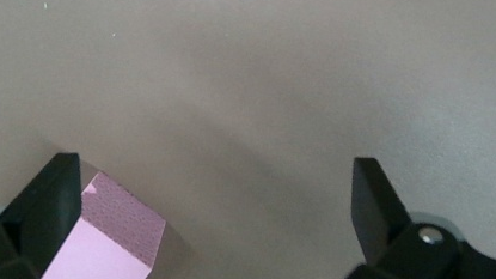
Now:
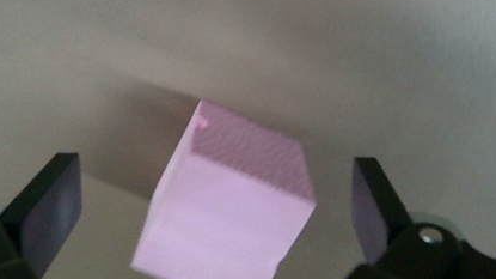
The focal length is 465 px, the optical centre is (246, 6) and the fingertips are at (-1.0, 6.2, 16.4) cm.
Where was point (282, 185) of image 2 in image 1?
[132, 250]
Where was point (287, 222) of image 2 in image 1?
[129, 278]
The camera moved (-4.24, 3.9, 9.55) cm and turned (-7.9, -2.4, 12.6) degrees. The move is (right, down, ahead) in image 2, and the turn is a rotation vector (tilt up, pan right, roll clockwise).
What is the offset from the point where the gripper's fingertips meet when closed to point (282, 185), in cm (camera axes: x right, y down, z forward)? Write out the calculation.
Match in image 1: (132, 250)
Lens distortion: small
Without the rotation = (132, 250) rotated by (7.9, 2.4, -12.6) degrees = (204, 188)
Shift in x = 204 - 282 = -78 px
Pixels from centre = 204 - 246 = -42 px
Depth = (focal length · move right - pixels from centre · move ahead) / shift = (465 · (-4.24) - (-42) · 9.55) / (-78) = (-1971.6 - (-401.1)) / (-78) = -1570.5 / (-78) = 20.1 cm
Right of the camera = (x - centre x) · depth / focal length = (282 - 246) · 20.1 / 465 = 1.6 cm
Down from the camera = (y - centre y) · depth / focal length = (185 - 6) · 20.1 / 465 = 7.7 cm
From the fingertips = (right, down, depth) - fingertips = (1.6, 7.7, 20.1) - (-1.0, 6.2, 16.4) = (2.6, 1.5, 3.7) cm
Between the fingers? no
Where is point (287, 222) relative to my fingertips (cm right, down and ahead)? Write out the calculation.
Match in image 1: (129, 278)
Lens distortion: small
Without the rotation = (129, 278) rotated by (7.9, 2.4, -12.6) degrees = (207, 212)
Shift in x = 207 - 287 = -80 px
Pixels from centre = 207 - 246 = -39 px
Depth = (focal length · move right - pixels from centre · move ahead) / shift = (465 · (-4.24) - (-39) · 9.55) / (-80) = (-1971.6 - (-372.45)) / (-80) = -1599.15 / (-80) = 20.0 cm
Right of the camera = (x - centre x) · depth / focal length = (287 - 246) · 20.0 / 465 = 1.8 cm
Down from the camera = (y - centre y) · depth / focal length = (222 - 6) · 20.0 / 465 = 9.3 cm
From the fingertips = (right, down, depth) - fingertips = (1.8, 9.3, 20.0) - (-1.0, 6.2, 16.4) = (2.8, 3.1, 3.6) cm
Between the fingers? no
